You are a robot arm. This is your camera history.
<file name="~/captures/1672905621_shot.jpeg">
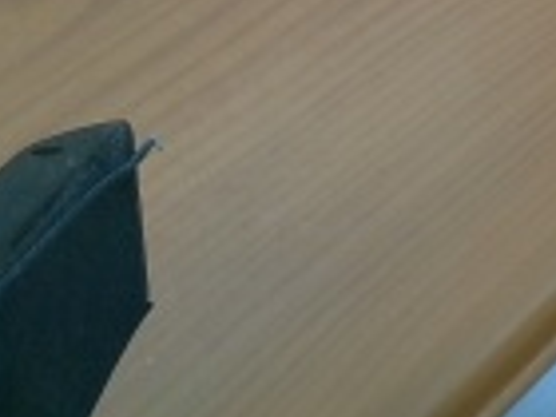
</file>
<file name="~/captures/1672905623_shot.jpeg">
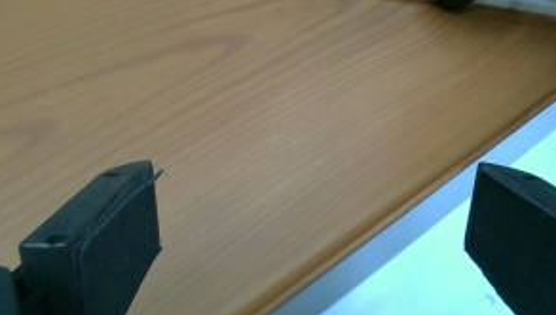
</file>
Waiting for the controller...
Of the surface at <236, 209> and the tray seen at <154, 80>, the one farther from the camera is the tray seen at <154, 80>.
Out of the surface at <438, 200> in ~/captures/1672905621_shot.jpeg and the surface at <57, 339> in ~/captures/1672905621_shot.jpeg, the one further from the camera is the surface at <438, 200> in ~/captures/1672905621_shot.jpeg.
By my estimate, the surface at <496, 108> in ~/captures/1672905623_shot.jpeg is 193 mm from the camera.
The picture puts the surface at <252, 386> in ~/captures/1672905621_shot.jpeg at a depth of 146 mm.
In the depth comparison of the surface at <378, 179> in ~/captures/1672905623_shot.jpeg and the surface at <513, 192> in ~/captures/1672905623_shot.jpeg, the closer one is the surface at <513, 192> in ~/captures/1672905623_shot.jpeg.
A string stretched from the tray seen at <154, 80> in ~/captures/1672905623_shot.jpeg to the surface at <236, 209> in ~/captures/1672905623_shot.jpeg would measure 79 mm.
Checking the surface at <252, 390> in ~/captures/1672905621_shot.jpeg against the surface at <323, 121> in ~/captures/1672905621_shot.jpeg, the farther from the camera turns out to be the surface at <323, 121> in ~/captures/1672905621_shot.jpeg.
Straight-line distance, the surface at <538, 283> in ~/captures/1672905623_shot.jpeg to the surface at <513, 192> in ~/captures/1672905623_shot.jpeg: 18 mm.
